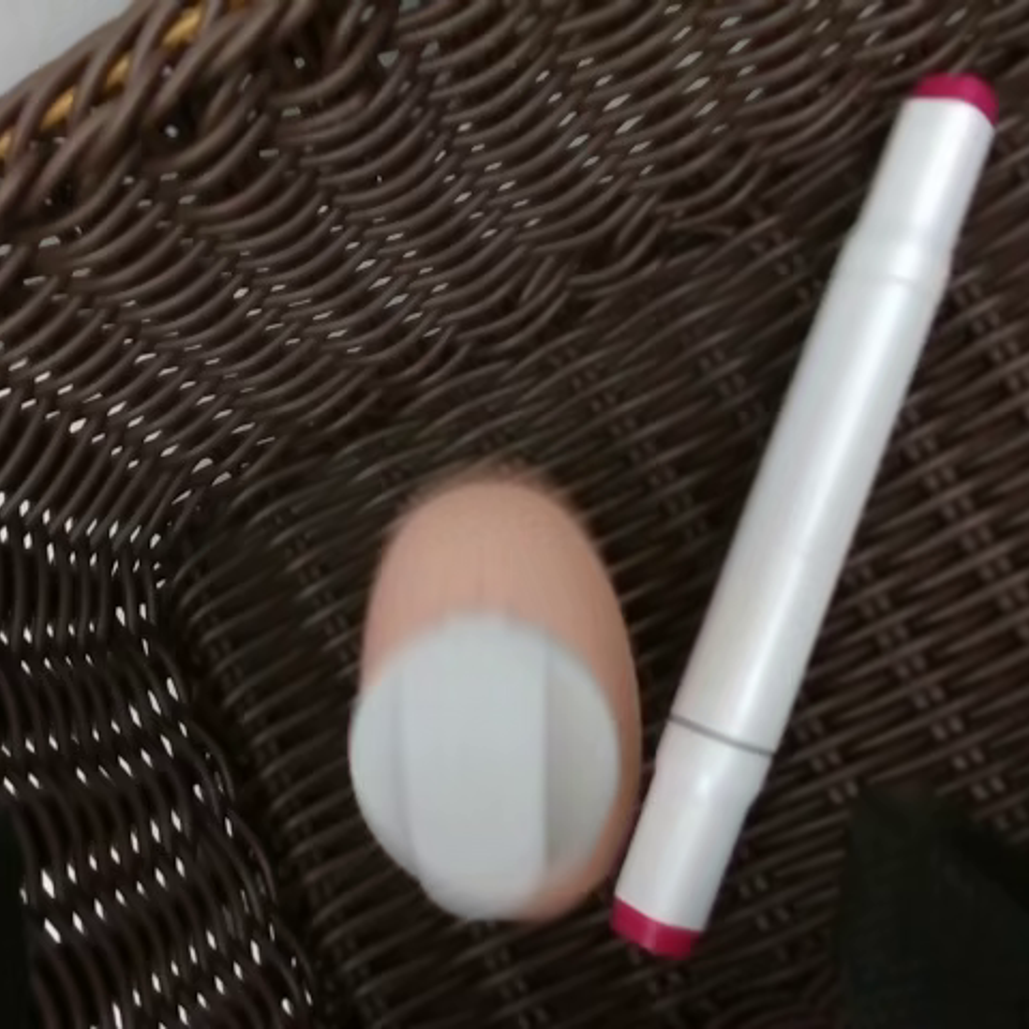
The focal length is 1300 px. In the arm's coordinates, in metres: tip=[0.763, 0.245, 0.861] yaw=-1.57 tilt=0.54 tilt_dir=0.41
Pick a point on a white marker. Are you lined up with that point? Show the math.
White marker: pixel (809, 504)
Where the gripper would land: (561, 738)
Gap right in the picture ≈ 0.044 m
Gap up in the picture ≈ 0.040 m
Picture right, in the arm's axes = (cos(yaw), sin(yaw)) = (cos(-1.57), sin(-1.57)) = (0.001, -1.000)
Picture up, in the arm's axes = (-sin(yaw), cos(yaw)) = (1.000, 0.001)
Move = gap right × picture right + gap up × picture up = 0.044 × (0.001, -1.000) + 0.040 × (1.000, 0.001) = (0.040, -0.044) m
New position = tip + move = (0.763, 0.245) + (0.040, -0.044) = (0.803, 0.201) m
Length of the move = √(0.040² + (-0.044)²) = 0.059 m
Lined up (within 0.02 m)? 0.059 ≥ 0.02, so no
